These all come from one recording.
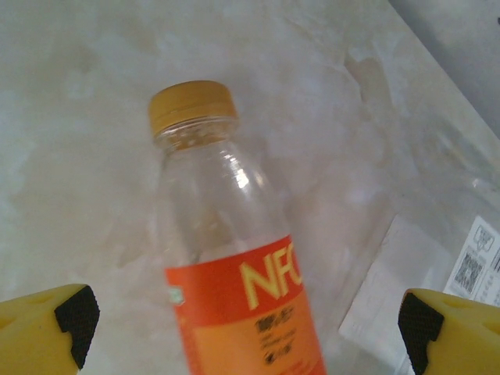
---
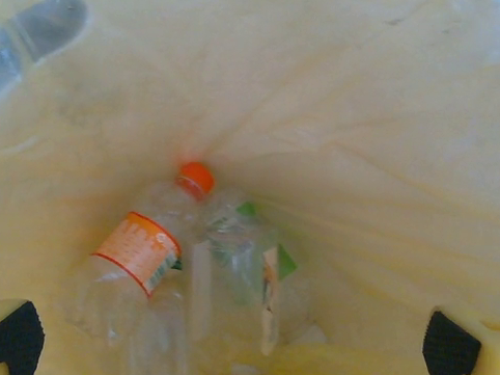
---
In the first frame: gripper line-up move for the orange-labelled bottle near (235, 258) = left 0.004 m and up 0.001 m
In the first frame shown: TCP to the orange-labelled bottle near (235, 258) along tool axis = 0.020 m
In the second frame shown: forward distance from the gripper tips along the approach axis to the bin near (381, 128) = 0.144 m
